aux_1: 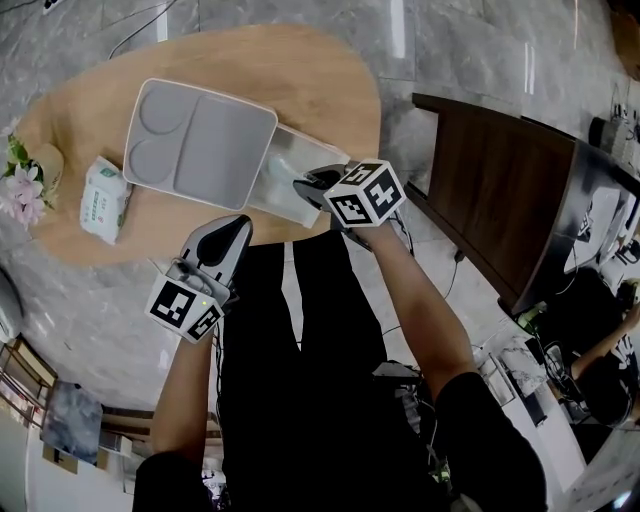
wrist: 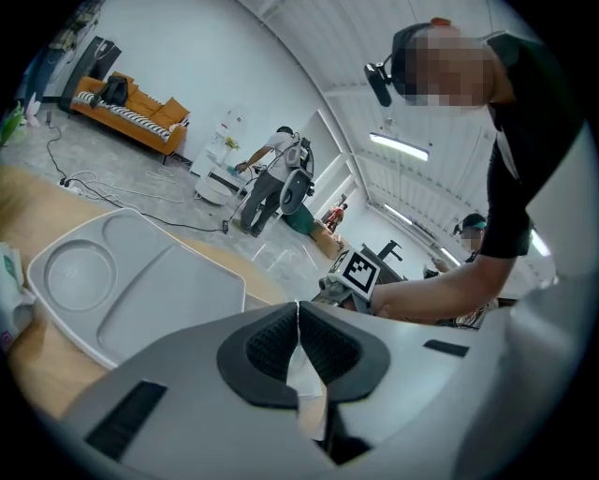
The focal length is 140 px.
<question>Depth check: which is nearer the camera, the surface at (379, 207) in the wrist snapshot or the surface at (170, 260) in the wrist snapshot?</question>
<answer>surface at (170, 260) in the wrist snapshot</answer>
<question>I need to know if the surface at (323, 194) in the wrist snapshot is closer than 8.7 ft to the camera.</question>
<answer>No.</answer>
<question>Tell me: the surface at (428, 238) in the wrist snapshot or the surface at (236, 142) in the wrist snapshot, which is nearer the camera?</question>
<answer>surface at (236, 142) in the wrist snapshot</answer>
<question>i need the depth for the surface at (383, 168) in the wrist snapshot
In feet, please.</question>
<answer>11.1</answer>
